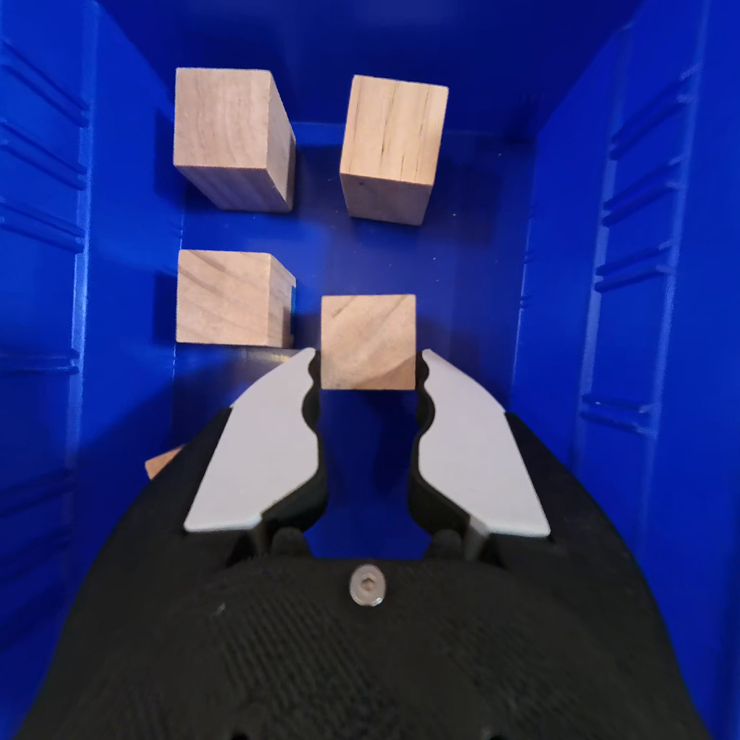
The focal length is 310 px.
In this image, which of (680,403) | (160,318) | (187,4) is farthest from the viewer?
(160,318)

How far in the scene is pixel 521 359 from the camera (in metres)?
0.159

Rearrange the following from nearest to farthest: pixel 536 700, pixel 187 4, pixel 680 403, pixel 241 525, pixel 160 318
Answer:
pixel 536 700
pixel 241 525
pixel 680 403
pixel 187 4
pixel 160 318

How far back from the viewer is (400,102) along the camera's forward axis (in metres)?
0.123

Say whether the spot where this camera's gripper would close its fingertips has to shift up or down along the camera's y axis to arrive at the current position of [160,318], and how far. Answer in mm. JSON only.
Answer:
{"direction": "up", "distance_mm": 19}

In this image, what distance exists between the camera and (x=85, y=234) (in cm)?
11.9

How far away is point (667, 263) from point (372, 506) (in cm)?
15.7

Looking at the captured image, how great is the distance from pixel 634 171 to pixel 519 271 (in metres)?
0.063

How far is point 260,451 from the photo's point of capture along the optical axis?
3.12 inches

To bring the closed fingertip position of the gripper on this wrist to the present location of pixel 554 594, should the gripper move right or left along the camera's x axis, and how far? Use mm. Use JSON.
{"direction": "right", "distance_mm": 32}

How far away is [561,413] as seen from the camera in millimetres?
126

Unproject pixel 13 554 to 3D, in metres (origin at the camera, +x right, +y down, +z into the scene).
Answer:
(-0.122, 0.063, 0.106)

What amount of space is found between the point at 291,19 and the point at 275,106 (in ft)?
0.089

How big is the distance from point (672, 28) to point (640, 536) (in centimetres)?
15.0

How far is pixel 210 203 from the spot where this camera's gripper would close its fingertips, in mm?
120

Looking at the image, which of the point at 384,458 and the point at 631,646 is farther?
the point at 384,458

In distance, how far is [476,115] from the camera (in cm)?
15.0

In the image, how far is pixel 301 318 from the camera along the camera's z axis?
0.168 meters

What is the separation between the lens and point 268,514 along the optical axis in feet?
0.213

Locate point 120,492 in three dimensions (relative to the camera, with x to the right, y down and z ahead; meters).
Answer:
(-0.116, 0.057, 0.145)

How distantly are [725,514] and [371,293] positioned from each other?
0.474ft

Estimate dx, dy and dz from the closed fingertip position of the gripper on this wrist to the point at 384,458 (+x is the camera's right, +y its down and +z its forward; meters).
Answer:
(0.008, 0.055, 0.023)

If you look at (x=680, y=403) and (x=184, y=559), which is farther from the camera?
(x=680, y=403)

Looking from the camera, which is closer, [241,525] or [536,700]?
[536,700]

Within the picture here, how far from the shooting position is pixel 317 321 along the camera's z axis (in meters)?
0.167

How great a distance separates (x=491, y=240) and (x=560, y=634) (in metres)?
0.162

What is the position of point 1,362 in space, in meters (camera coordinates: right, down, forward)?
(-0.117, -0.002, 0.098)
